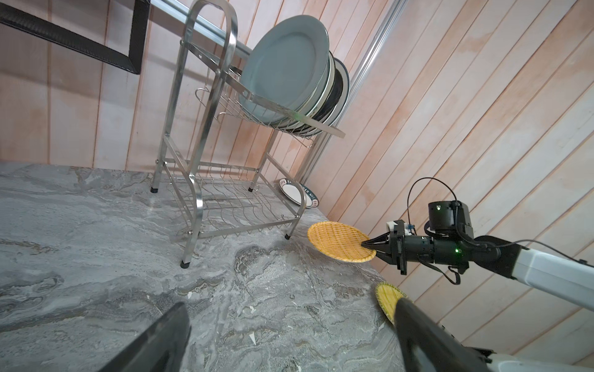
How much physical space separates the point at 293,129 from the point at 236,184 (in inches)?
13.66

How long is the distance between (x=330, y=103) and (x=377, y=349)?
516mm

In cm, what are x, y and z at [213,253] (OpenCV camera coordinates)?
(-17.2, 12.9, 45.6)

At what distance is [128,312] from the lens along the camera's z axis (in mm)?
304

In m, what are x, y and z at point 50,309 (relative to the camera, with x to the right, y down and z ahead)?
(-0.313, 0.144, 0.268)

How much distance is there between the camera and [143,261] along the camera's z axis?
37.3 cm

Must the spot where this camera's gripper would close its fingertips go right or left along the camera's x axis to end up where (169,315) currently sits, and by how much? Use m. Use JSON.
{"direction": "left", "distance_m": 0.049}

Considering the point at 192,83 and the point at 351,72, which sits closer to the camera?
the point at 192,83

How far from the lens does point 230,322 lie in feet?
1.19

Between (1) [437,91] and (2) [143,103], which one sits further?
(1) [437,91]

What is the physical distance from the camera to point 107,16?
39.2 centimetres

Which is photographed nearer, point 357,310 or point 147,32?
point 147,32

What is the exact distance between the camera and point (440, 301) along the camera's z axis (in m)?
0.68

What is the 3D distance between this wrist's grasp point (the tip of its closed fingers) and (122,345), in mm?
319

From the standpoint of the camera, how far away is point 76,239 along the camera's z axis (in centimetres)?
34.9

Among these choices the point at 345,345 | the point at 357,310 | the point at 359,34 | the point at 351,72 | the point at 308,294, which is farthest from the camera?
the point at 351,72

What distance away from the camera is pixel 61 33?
0.31 meters

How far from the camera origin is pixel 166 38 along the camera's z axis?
18.44 inches

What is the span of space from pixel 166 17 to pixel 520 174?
96.9 centimetres

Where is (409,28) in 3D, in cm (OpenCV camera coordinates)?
(43.4, -55.8, 76.8)

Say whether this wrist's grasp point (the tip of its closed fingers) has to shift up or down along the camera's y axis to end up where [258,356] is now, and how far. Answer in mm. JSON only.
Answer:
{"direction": "down", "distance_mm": 203}

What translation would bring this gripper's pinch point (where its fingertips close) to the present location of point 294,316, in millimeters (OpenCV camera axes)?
(5, 193, 335)

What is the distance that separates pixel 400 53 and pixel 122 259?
1.01 metres

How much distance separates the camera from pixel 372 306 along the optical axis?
57.1 cm

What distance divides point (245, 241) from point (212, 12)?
1.726 ft

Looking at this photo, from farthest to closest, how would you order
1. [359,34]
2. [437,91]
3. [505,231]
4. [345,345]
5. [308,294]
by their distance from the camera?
[359,34], [437,91], [505,231], [308,294], [345,345]

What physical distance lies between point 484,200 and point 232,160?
2.678 ft
